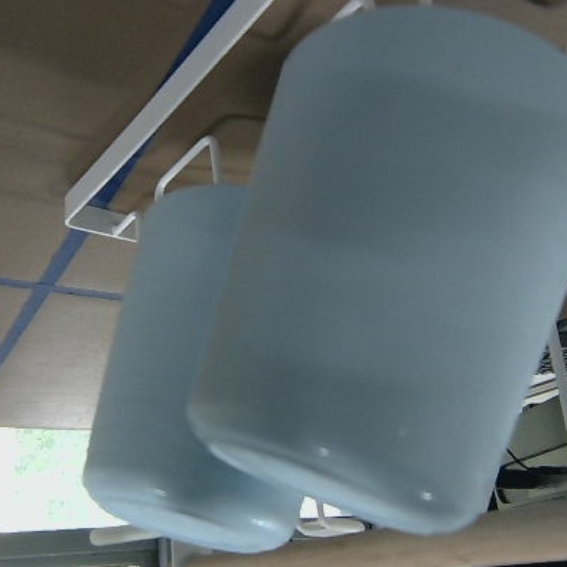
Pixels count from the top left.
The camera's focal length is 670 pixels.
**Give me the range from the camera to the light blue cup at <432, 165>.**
around 0.119 metres

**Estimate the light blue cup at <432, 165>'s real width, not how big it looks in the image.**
around 0.065 metres

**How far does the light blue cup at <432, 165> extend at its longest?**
around 0.093 metres

